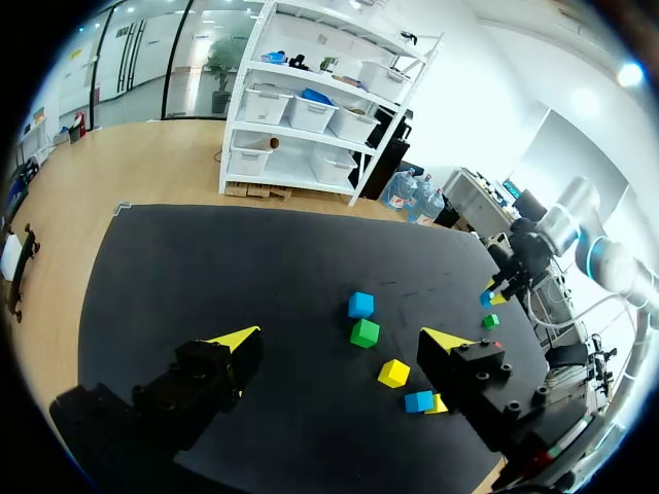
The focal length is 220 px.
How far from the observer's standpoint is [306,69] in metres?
1.095

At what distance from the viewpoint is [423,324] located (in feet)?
1.225

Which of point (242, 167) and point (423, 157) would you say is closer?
point (242, 167)

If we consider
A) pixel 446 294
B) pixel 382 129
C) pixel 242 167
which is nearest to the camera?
pixel 446 294

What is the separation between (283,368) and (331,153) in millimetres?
1730

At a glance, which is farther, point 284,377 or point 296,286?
point 296,286

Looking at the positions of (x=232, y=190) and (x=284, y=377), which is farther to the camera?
(x=232, y=190)

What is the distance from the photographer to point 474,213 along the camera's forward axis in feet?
9.590

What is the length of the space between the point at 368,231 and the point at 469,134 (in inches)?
101.85

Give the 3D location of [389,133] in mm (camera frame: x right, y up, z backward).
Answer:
(381, 898, -1440)

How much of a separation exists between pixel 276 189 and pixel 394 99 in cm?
112.3

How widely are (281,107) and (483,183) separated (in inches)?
93.96

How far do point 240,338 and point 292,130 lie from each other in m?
1.435

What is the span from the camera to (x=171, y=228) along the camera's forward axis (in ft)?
0.947

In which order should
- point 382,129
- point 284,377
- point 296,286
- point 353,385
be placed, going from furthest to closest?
point 382,129, point 296,286, point 353,385, point 284,377

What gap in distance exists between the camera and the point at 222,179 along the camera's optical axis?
4.430ft

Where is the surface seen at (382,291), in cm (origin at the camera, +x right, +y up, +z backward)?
(7.9, -7.4, -39.0)

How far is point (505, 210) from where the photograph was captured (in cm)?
191.2

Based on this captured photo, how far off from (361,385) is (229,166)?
1.568 metres

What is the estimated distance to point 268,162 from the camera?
1595mm

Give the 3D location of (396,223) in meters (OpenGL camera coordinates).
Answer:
(0.158, 0.076, -0.578)

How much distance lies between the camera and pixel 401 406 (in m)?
0.251

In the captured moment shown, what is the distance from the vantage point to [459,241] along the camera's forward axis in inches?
27.59
